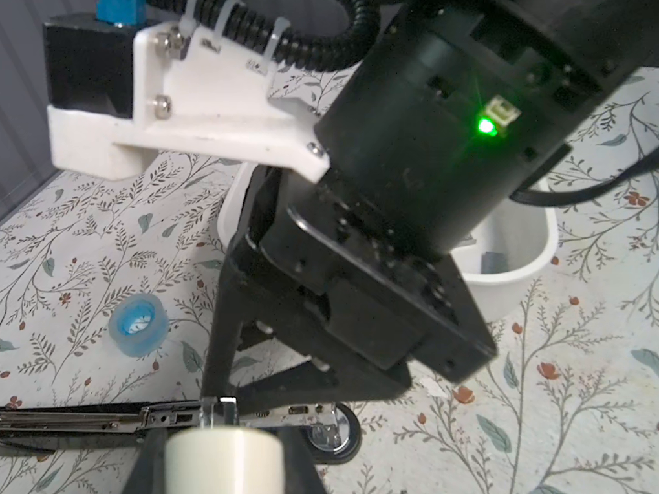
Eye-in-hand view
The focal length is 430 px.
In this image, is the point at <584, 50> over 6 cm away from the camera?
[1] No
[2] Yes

2

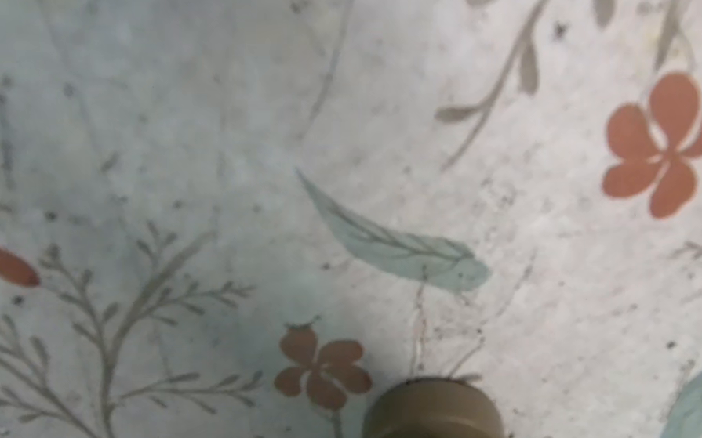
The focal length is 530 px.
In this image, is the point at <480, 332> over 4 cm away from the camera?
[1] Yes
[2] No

1

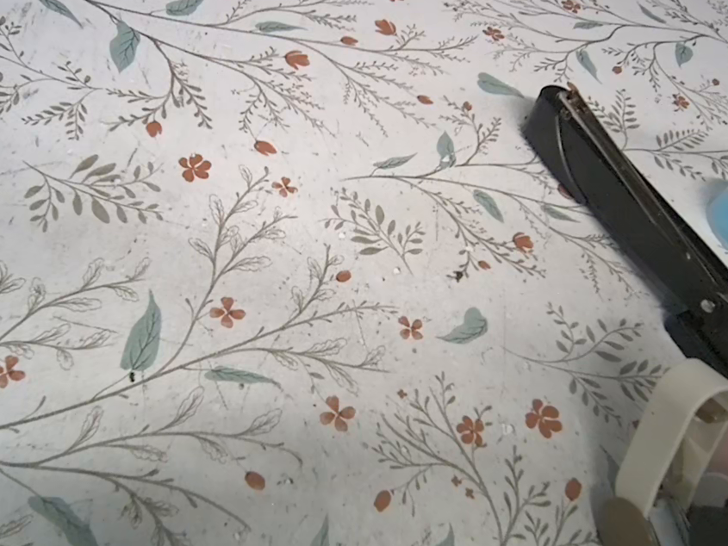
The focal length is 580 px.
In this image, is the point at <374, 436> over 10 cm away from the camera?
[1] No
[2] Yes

2

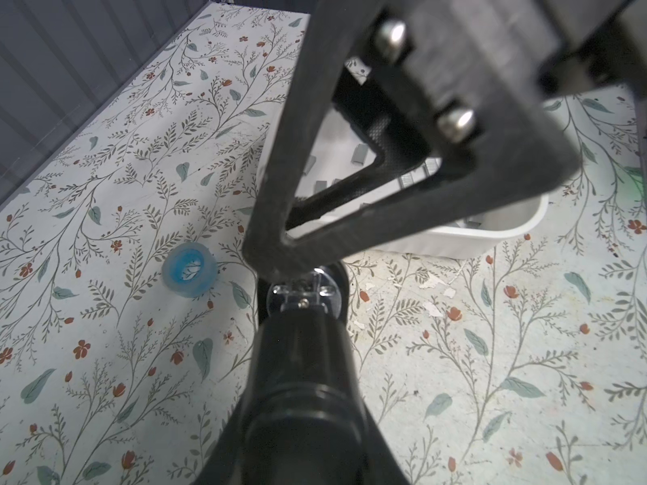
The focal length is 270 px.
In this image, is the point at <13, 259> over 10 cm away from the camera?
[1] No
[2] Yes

2

